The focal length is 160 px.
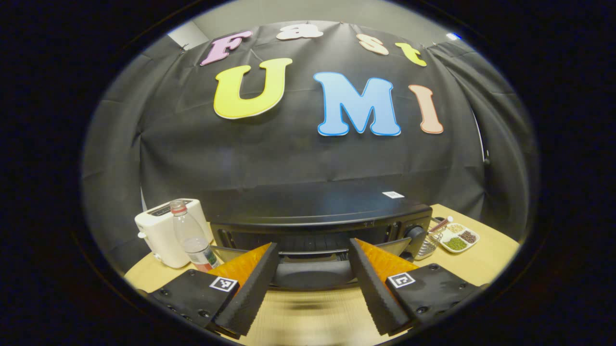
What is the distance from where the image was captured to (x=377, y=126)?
553mm

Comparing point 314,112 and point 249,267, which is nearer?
point 249,267

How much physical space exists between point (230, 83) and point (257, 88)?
14.3cm

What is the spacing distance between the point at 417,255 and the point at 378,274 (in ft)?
1.072

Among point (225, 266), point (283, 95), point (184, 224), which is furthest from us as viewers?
point (283, 95)

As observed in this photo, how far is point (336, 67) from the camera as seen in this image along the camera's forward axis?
51.5cm

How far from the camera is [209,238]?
418 mm

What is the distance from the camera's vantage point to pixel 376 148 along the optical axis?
566 millimetres

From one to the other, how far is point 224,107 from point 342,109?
0.479 metres

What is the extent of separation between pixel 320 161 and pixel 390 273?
516 mm

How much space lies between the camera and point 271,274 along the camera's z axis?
4.23 inches

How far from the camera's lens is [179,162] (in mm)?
510

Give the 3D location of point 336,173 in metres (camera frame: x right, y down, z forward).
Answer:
(0.105, -0.014, 0.578)

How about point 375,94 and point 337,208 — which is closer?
point 337,208

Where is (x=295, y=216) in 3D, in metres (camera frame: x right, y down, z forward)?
(-0.019, 0.063, 0.210)

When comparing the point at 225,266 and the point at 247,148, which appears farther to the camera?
the point at 247,148

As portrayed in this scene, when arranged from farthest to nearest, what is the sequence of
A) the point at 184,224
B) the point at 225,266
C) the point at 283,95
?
the point at 283,95
the point at 184,224
the point at 225,266

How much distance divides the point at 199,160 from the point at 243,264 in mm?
610

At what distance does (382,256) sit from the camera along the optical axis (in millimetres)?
100

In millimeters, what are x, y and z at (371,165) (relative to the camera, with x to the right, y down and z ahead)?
(250, -53, 574)

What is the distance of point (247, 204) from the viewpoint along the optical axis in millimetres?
267

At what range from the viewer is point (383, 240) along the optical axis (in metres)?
0.215

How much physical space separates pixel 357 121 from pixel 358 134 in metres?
0.063
